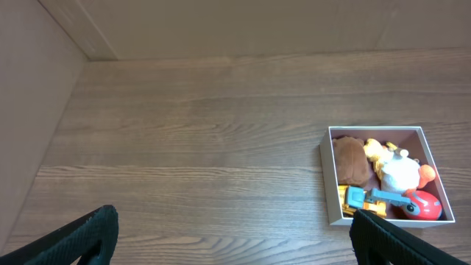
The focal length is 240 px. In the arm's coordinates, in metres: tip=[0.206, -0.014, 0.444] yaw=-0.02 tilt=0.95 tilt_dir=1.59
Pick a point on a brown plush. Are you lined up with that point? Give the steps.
Brown plush: pixel (352, 166)
Spot straight below the gripper: (247, 252)
Gap right in the picture ≈ 0.213 m
Gap up in the picture ≈ 0.153 m
Picture right, in the arm's axes = (cos(yaw), sin(yaw)) = (cos(-0.02), sin(-0.02)) = (1.000, -0.020)
Picture up, in the arm's axes = (-sin(yaw), cos(yaw)) = (0.020, 1.000)
Move = gap right × picture right + gap up × picture up = 0.213 × (1.000, -0.020) + 0.153 × (0.020, 1.000) = (0.216, 0.149) m
Target = tip + move = (0.206, -0.014) + (0.216, 0.149) = (0.422, 0.135) m
Length of the move = √(0.216² + 0.149²) = 0.262 m
Lined up (within 0.02 m)? 0.262 ≥ 0.02, so no
